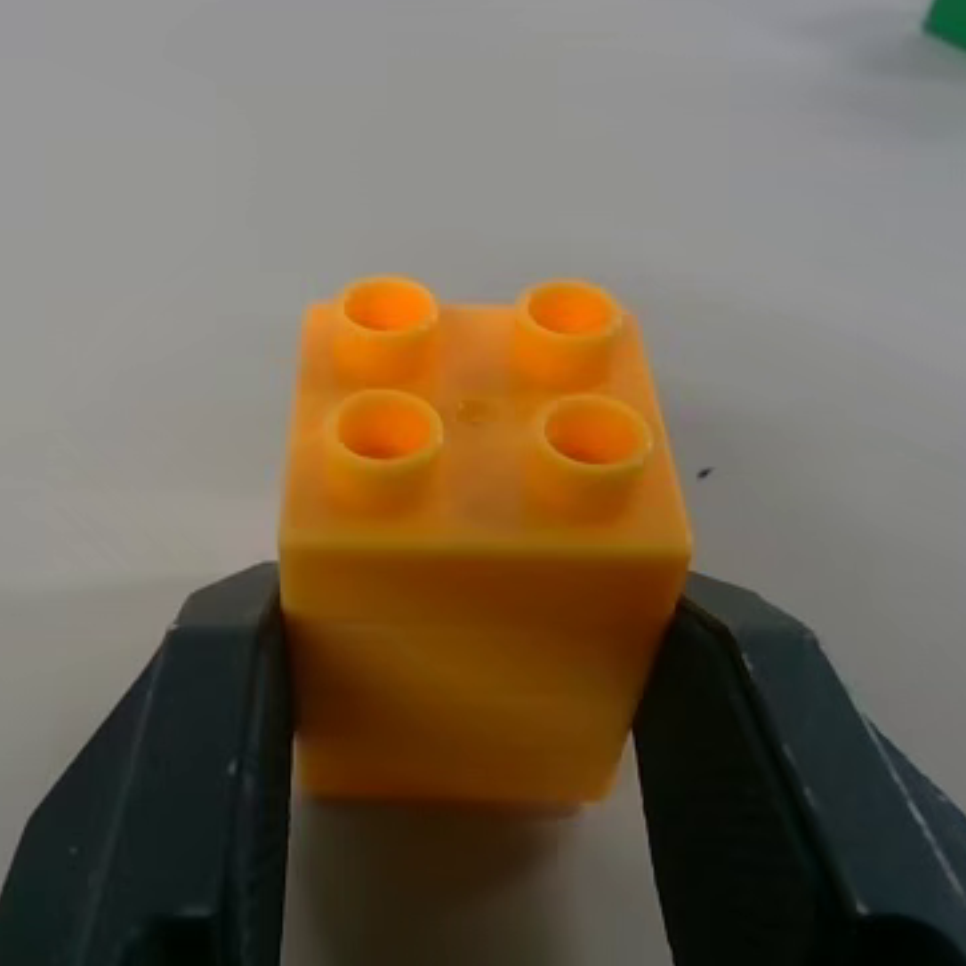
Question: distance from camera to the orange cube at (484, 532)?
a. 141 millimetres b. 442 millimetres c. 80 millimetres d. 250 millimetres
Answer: c. 80 millimetres

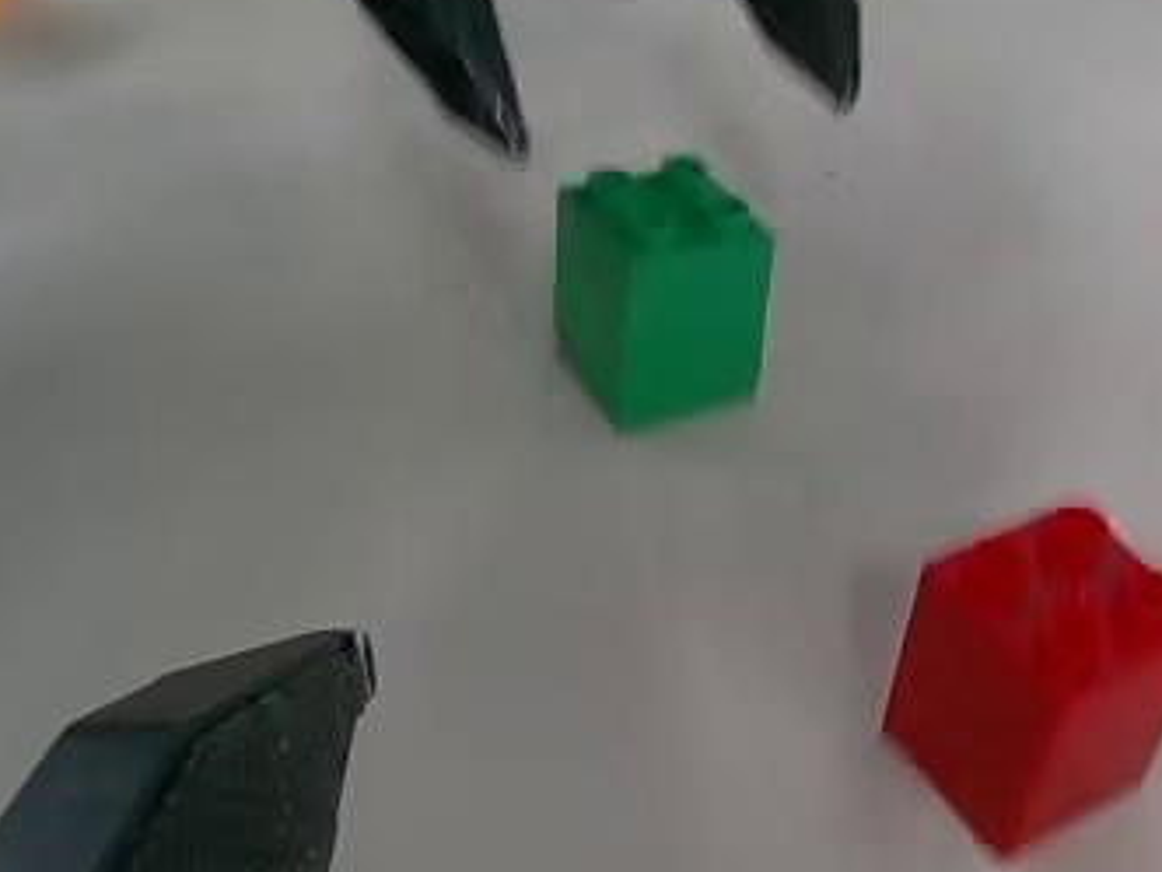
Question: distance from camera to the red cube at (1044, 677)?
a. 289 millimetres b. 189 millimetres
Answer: b. 189 millimetres

